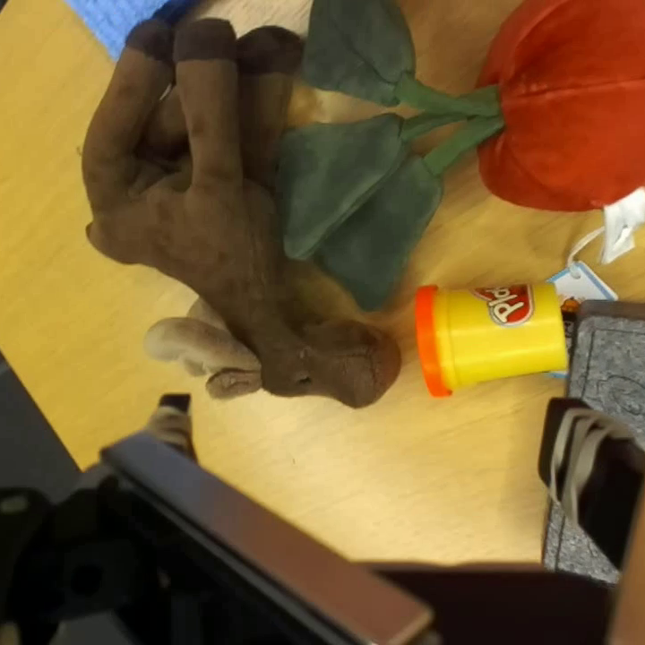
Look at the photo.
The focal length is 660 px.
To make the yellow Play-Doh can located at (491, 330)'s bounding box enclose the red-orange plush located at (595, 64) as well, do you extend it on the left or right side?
Right.
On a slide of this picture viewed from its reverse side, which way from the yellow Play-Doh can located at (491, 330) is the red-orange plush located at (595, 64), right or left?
Left.
